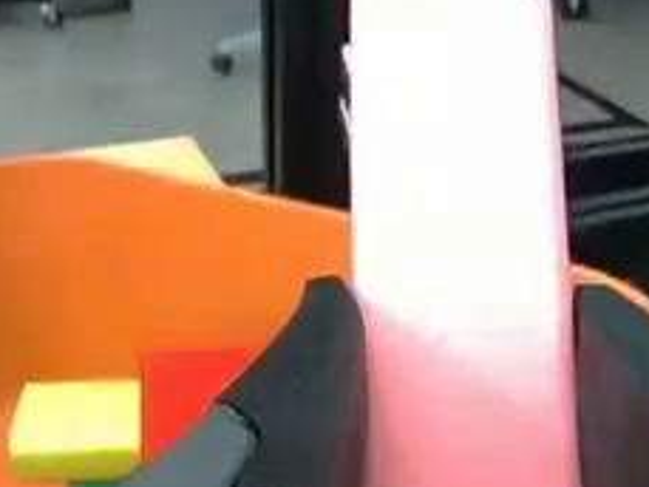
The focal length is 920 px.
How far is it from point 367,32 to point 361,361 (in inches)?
1.54

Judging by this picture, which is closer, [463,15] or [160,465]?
[160,465]

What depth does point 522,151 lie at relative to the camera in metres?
0.100

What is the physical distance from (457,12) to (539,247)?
0.029 m

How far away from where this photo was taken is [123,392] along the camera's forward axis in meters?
0.236

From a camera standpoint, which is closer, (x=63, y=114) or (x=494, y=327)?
(x=494, y=327)

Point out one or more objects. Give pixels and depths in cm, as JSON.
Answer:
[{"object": "long pink block", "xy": [449, 151], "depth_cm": 10.1}]

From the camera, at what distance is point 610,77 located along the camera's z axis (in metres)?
2.711

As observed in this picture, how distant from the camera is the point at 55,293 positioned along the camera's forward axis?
28.8 centimetres

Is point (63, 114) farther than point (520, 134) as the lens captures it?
Yes

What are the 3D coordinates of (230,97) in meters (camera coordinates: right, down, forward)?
(-0.257, -0.407, 2.540)

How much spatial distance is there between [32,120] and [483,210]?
2409 millimetres

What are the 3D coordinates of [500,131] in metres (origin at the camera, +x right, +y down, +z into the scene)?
(0.020, -0.013, 0.101)

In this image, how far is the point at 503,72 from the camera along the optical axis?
10.2cm

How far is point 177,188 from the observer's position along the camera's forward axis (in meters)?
0.264

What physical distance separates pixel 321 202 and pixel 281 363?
0.241 meters

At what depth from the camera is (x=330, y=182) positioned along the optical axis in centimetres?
32.1

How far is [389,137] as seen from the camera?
10.3 centimetres
